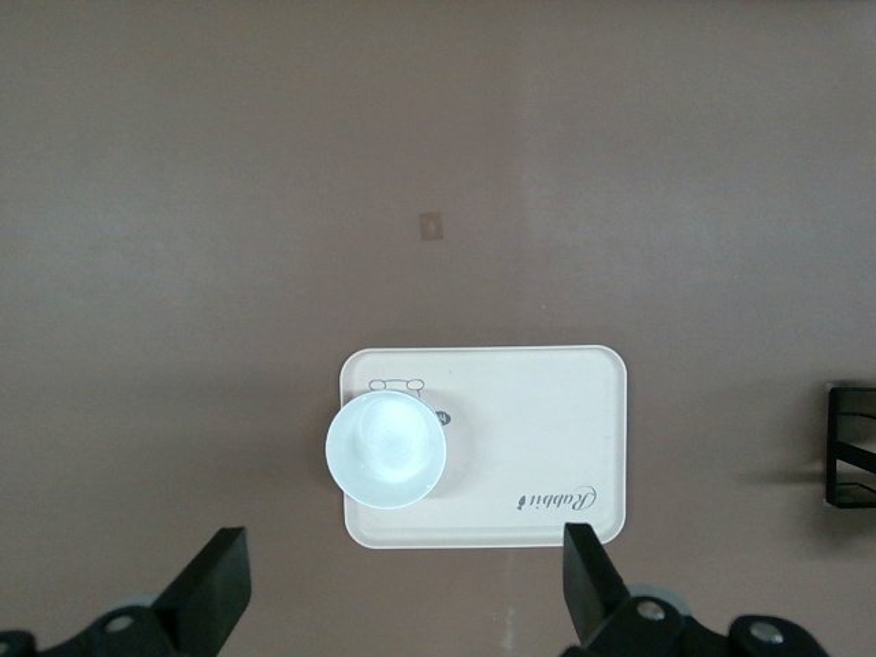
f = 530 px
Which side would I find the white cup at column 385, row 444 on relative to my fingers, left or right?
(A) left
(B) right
A
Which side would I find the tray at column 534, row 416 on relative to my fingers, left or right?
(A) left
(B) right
B
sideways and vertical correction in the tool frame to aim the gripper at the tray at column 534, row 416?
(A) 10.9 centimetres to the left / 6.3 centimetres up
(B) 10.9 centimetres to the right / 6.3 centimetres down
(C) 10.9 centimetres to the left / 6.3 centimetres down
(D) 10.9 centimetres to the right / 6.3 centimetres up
B
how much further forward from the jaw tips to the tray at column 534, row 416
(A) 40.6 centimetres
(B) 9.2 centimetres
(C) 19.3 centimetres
A
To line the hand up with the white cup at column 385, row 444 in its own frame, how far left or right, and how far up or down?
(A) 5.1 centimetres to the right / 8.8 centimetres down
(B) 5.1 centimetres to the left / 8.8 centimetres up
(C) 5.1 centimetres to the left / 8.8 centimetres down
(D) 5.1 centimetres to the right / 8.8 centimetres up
C
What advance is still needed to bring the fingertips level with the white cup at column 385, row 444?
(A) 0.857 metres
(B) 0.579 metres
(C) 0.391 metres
C
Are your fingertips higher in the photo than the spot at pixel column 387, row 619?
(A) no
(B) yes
B
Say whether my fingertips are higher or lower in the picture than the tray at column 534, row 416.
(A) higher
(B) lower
B
